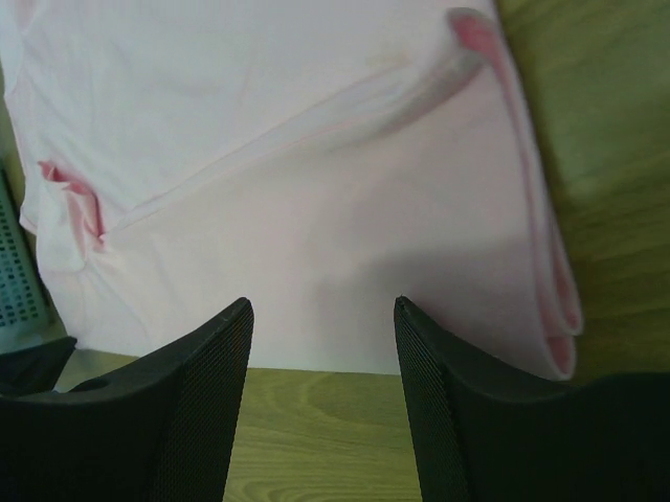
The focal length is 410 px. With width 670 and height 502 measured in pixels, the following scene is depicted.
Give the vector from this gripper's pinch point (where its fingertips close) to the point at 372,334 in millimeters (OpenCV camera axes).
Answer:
(21, 15, 25)

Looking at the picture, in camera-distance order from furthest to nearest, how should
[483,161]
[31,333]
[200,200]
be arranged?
[31,333], [200,200], [483,161]

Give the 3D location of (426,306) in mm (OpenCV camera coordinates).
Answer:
(33, 20, 152)

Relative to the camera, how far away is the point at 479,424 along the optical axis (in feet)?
0.20

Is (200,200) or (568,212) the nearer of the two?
(568,212)

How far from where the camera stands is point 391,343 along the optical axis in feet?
0.55

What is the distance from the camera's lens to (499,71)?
0.12 metres

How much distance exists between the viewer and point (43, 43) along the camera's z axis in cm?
36.4

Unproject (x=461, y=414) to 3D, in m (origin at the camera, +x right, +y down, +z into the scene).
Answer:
(0.021, 0.028, 0.070)

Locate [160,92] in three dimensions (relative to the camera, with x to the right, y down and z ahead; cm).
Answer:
(-10.8, -9.8, 24.8)

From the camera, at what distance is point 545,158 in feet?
0.37

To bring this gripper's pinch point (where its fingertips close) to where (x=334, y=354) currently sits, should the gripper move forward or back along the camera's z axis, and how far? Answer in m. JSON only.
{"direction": "forward", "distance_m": 0.045}

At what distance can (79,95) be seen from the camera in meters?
0.34

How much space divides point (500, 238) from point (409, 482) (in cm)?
12.0

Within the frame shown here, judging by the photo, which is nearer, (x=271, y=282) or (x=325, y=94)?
(x=325, y=94)

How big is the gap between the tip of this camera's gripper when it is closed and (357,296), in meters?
0.03

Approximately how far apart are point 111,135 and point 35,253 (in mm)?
419

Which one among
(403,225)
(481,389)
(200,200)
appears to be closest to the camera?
(481,389)

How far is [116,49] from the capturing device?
0.897 feet

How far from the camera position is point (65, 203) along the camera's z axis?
405mm

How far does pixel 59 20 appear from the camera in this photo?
328mm

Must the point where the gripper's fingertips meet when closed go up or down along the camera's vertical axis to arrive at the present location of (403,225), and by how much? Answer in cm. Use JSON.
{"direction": "up", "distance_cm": 3.0}

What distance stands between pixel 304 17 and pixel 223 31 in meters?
0.06

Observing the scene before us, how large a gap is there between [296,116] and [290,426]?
169mm

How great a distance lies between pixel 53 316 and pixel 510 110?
2.306 feet

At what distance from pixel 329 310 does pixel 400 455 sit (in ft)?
0.23
